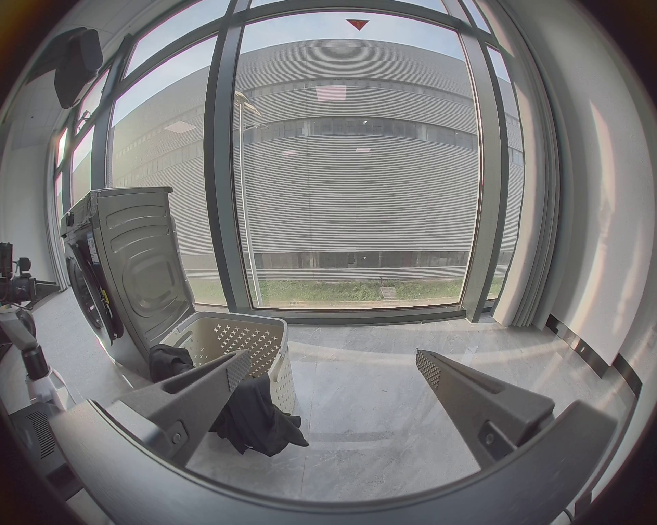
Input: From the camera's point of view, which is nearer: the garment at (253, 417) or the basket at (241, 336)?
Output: The garment
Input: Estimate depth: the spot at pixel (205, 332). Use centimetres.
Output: 55.0 centimeters
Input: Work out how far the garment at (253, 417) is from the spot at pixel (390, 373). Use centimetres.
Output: 60.4 centimeters
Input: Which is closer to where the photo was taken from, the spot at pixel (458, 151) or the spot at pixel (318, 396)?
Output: The spot at pixel (318, 396)
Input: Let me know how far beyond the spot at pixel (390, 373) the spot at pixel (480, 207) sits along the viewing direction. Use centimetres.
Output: 15.4 centimeters
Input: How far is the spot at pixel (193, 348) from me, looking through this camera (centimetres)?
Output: 49.2 centimeters
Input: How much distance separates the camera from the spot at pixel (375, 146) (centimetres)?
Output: 78.1 centimeters
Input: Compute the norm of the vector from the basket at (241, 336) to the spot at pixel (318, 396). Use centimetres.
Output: 37.5 centimeters
